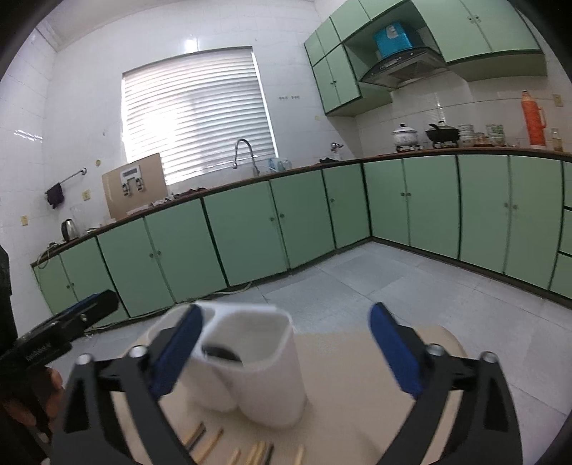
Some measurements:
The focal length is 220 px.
Q: Depth reading at point [378, 408]?
A: I'd say 0.17 m.
Q: Where along the depth axis is point [335, 215], counting from the camera?
A: 1.81 m or so.
Q: How far would I have to move to get from point [171, 84] to point [367, 317] in a straight line?
A: It's about 2.54 m.
Q: How far is point [196, 220] from me, looking through this camera?
A: It's about 1.41 m away.
Q: Camera-to-point [429, 263] range?
A: Its depth is about 1.34 m.
